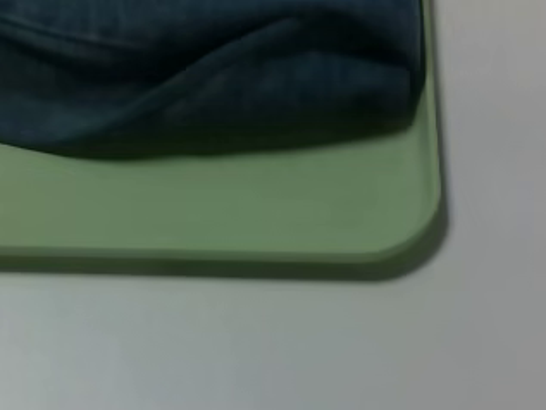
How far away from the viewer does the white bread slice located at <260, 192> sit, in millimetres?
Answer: I don't see a white bread slice.
